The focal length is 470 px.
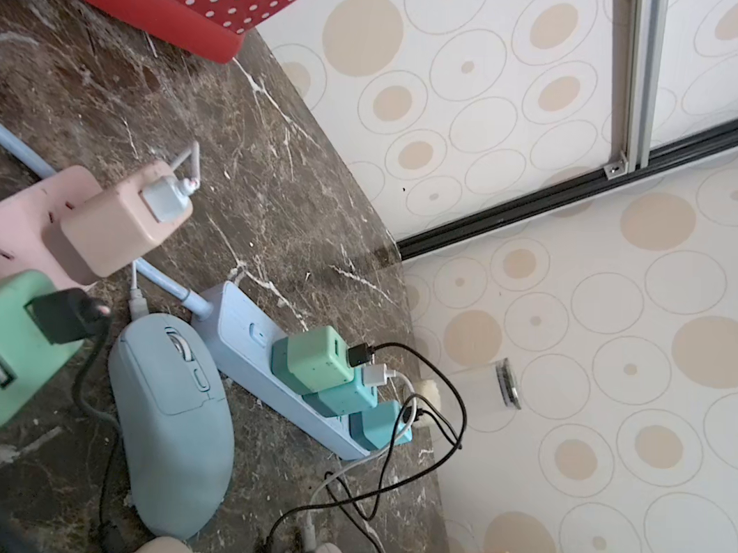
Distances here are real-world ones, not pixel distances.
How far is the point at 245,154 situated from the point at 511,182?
1.979ft

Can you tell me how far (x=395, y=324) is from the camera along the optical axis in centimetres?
76.6

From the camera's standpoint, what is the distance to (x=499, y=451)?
0.79m

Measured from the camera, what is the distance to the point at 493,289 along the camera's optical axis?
91.4 centimetres

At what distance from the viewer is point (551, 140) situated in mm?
833

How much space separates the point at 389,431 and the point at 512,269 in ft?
1.94

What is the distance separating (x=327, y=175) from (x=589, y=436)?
552 millimetres

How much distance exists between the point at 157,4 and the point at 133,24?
0.064 ft

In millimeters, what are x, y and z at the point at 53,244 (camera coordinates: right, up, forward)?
(-127, 12, 178)

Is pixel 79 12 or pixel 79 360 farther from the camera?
pixel 79 12

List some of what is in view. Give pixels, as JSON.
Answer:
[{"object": "black cable", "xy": [24, 543]}]

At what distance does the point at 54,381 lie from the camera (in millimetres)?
193

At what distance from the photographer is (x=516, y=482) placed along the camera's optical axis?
76.1cm

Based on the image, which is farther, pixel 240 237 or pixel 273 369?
pixel 240 237

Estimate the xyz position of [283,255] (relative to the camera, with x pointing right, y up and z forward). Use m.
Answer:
(-0.084, 0.017, 0.445)

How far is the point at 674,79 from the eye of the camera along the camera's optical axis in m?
0.76

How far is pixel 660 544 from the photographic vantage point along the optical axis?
26.22 inches

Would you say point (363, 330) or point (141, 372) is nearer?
point (141, 372)
